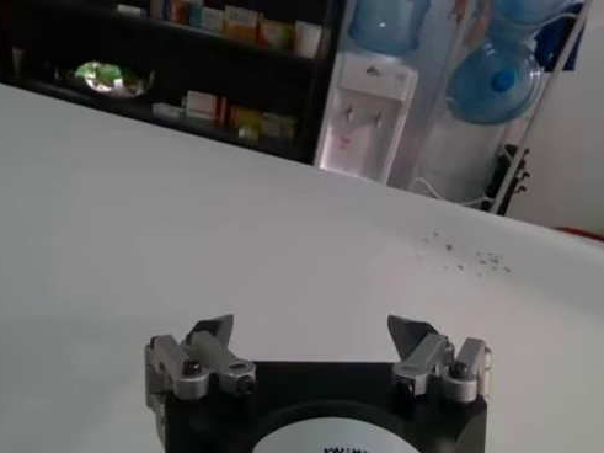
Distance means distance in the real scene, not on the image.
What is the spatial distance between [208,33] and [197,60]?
301 mm

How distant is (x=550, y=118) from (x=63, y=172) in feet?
6.106

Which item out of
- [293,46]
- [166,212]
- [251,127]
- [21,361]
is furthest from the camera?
[251,127]

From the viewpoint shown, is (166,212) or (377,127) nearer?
(166,212)

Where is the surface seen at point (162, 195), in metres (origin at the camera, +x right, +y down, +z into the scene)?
(-0.168, -0.038, 0.483)

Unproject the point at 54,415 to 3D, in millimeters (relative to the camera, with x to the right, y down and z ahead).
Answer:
(-144, 110, 229)

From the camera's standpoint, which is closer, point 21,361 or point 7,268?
point 21,361

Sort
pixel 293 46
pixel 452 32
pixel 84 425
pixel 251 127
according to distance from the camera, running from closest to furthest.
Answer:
pixel 84 425
pixel 452 32
pixel 293 46
pixel 251 127

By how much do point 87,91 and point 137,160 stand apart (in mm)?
1545

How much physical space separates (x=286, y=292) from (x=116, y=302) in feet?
0.470

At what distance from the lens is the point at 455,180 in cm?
191.4

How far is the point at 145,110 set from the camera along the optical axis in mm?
1814

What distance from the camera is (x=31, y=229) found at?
14.79 inches

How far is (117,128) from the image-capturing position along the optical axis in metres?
0.641

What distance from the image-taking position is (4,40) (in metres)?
1.663

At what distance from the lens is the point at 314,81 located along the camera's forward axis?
1.546 m

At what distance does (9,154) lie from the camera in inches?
19.51

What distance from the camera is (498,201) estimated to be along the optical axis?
1576mm

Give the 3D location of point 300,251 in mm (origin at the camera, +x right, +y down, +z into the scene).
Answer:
(-2, 27, 431)

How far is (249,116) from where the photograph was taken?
1.859 metres

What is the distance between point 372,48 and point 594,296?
1259 mm

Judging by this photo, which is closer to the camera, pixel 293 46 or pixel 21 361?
pixel 21 361

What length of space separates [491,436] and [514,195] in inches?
72.53
